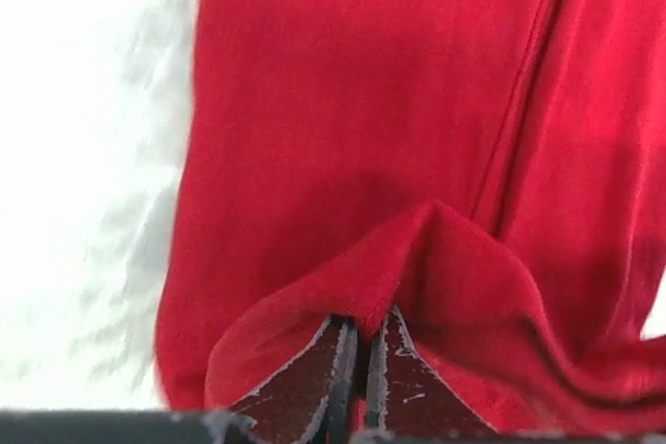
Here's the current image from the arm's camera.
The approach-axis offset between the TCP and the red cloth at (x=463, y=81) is 10.1 cm.
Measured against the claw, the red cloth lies right.
